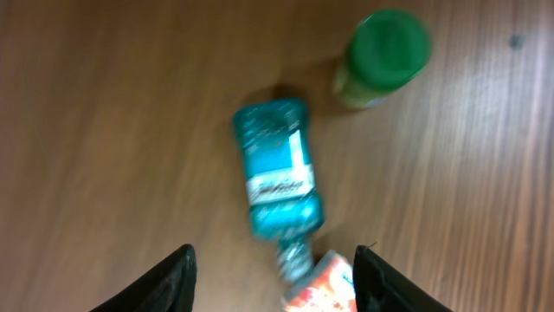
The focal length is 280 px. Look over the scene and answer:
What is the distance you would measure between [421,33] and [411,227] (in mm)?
195

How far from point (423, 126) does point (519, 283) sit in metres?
0.194

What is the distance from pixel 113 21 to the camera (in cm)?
33.0

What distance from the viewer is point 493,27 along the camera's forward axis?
12.72 inches

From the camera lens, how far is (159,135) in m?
0.316

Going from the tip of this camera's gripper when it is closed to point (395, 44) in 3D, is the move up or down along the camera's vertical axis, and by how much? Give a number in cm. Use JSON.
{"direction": "up", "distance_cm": 12.8}

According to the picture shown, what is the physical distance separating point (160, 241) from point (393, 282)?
29.0 cm

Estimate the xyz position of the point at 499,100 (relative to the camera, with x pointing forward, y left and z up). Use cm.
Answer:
(31.5, -25.6, 6.2)

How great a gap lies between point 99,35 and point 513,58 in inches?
19.02

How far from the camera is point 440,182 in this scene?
0.307 m

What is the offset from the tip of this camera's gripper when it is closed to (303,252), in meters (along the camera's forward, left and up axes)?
(0.176, -0.028, -0.059)

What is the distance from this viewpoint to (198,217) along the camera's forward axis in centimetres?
30.7

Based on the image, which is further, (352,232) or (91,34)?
(91,34)

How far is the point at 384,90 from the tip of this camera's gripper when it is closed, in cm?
20.5

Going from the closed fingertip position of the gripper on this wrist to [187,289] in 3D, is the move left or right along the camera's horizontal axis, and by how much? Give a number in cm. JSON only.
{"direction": "left", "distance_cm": 2.7}

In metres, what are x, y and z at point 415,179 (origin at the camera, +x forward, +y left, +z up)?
(0.308, -0.155, -0.027)

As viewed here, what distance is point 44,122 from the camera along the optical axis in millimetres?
319

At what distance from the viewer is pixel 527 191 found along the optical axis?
305 mm

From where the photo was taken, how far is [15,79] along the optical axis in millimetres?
325

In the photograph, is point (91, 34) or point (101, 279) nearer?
point (101, 279)

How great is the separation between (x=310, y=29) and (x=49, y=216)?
362 mm

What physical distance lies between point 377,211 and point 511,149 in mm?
166

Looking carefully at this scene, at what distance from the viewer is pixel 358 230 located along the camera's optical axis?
0.303 metres

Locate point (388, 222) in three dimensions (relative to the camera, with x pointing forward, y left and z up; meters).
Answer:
(0.304, -0.123, -0.073)
